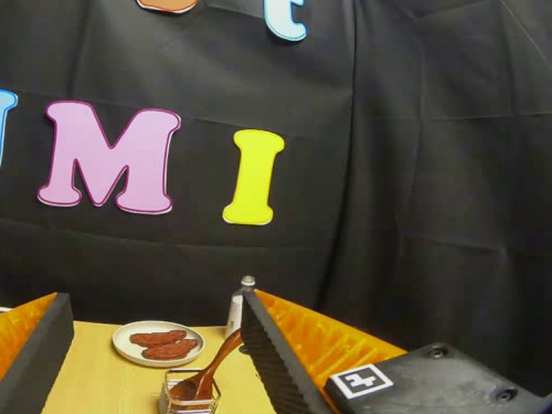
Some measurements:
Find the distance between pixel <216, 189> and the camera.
100.0 centimeters
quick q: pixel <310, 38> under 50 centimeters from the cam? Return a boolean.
false
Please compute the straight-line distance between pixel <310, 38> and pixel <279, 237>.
78.9 centimeters
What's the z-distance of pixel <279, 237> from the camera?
113.5 centimeters
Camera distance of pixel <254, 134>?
104.1 centimeters
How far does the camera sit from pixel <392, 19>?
117.3 centimeters
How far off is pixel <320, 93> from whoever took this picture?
116.8 centimeters
